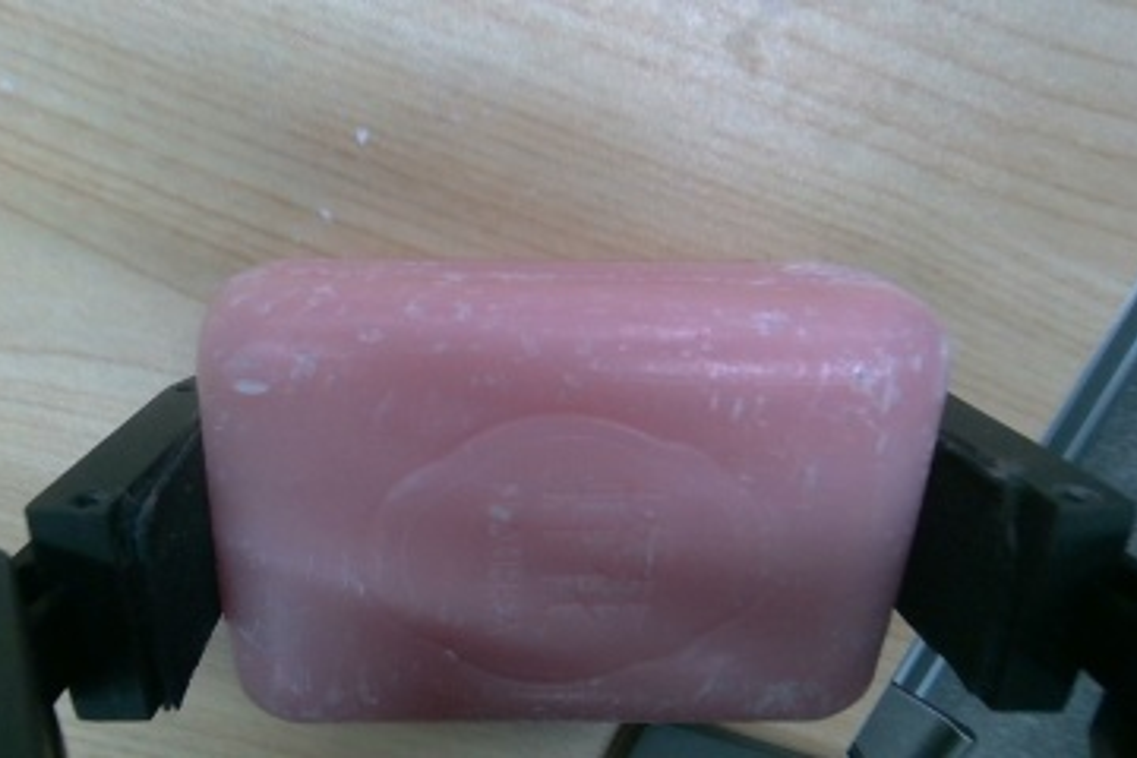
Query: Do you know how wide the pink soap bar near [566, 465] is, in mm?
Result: 49 millimetres
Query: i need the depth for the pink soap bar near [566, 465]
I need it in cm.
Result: 6.6 centimetres
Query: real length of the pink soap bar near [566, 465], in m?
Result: 0.072 metres
